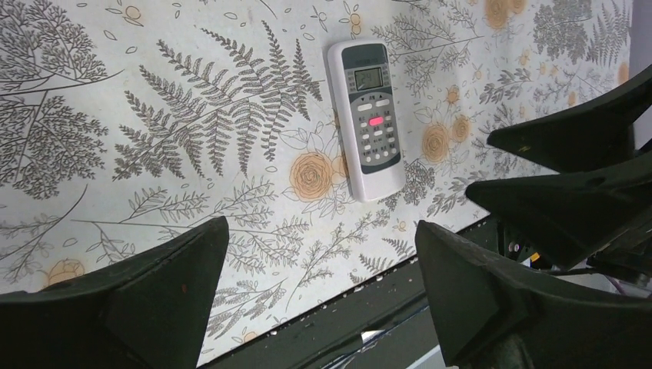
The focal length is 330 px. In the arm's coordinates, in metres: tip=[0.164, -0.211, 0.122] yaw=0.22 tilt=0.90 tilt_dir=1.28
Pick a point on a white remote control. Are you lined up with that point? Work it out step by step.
White remote control: pixel (358, 63)
Where the gripper would land, going straight down: (244, 196)
Gap right in the image: about 0.087 m
Gap up in the image: about 0.102 m
Image right, in the arm's axes = (cos(yaw), sin(yaw)) = (cos(0.22), sin(0.22)) = (0.976, 0.218)
Image up, in the arm's axes = (-sin(yaw), cos(yaw)) = (-0.218, 0.976)
Move = gap right * image right + gap up * image up = 0.087 * (0.976, 0.218) + 0.102 * (-0.218, 0.976) = (0.063, 0.119) m
New position = tip + move = (0.164, -0.211) + (0.063, 0.119) = (0.227, -0.092) m
Length of the move = sqrt(0.063^2 + 0.119^2) = 0.135 m
Lined up (within 0.02 m)? 0.135 >= 0.02, so no
